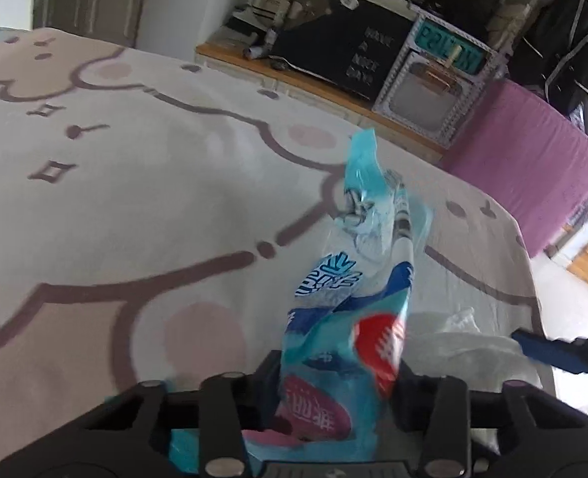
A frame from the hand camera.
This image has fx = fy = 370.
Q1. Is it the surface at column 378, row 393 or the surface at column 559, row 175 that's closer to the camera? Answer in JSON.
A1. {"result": "surface at column 378, row 393"}

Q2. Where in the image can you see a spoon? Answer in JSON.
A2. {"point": null}

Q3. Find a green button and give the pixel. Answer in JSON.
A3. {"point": null}

